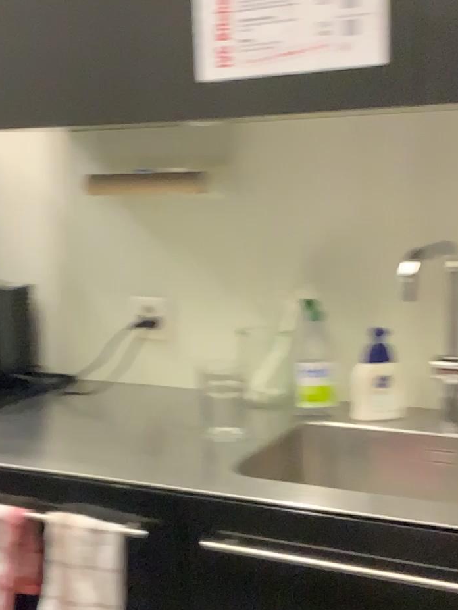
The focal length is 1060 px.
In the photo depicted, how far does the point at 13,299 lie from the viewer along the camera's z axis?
7.02ft

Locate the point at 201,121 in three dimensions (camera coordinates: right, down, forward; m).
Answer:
(-0.05, -0.35, 2.05)

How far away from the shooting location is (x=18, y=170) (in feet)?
7.47

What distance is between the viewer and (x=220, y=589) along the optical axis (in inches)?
60.3

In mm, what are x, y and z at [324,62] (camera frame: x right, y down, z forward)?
(141, -361, 1604)

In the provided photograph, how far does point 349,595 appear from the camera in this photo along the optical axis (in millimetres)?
1443

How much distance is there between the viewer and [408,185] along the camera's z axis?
1951 mm

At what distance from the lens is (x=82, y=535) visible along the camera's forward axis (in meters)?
1.55

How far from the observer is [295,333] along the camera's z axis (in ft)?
6.84

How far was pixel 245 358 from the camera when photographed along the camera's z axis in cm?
214

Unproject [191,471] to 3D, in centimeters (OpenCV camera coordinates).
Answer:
(-6, 26, 163)

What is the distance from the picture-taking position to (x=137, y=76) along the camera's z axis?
5.78 ft
